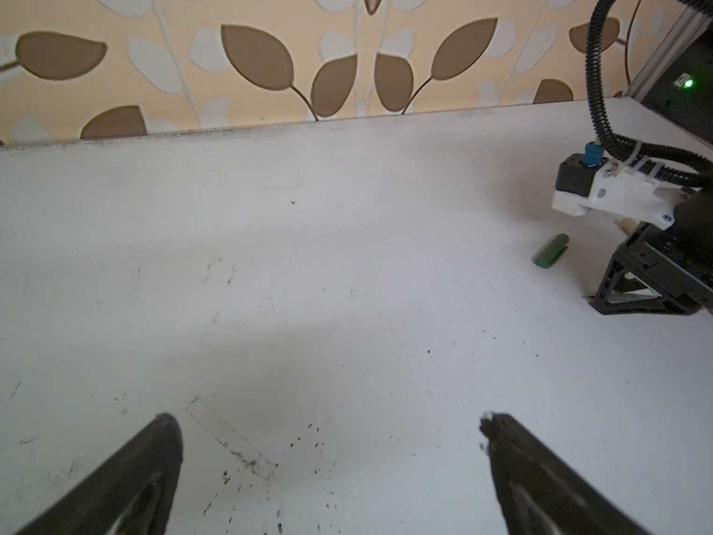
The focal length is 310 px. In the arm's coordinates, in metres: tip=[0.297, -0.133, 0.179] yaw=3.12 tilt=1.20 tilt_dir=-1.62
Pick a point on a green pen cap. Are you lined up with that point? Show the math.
Green pen cap: at (550, 257)
Spot straight below the gripper: (316, 504)
Error right in the picture ~ 0.259 m
Error up in the picture ~ 0.207 m
Picture right, in the arm's axes = (cos(yaw), sin(yaw)) = (cos(3.12), sin(3.12)) = (-1.000, 0.022)
Picture up, in the arm's axes = (-sin(yaw), cos(yaw)) = (-0.022, -1.000)
Move = error right * picture right + error up * picture up = 0.259 * (-1.000, 0.022) + 0.207 * (-0.022, -1.000) = (-0.264, -0.201) m
Target = tip + move = (0.297, -0.133) + (-0.264, -0.201) = (0.033, -0.334) m
Length of the move = sqrt((-0.264)**2 + (-0.201)**2) = 0.332 m
Lined up (within 0.02 m)? 0.332 >= 0.02, so no
